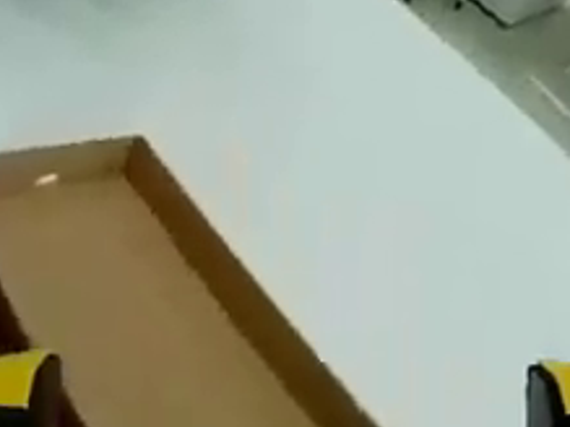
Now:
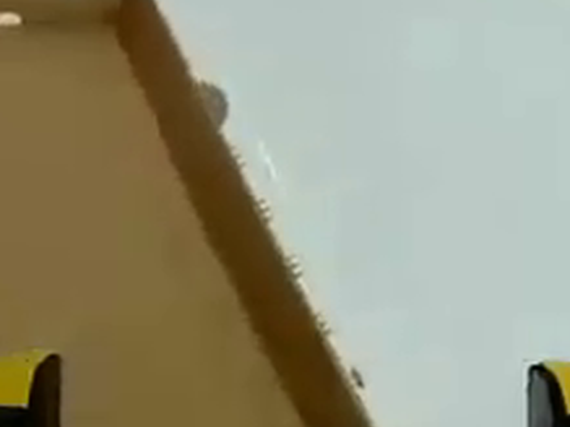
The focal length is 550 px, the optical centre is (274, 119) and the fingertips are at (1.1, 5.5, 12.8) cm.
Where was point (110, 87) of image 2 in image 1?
[134, 218]
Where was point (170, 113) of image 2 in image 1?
[182, 231]
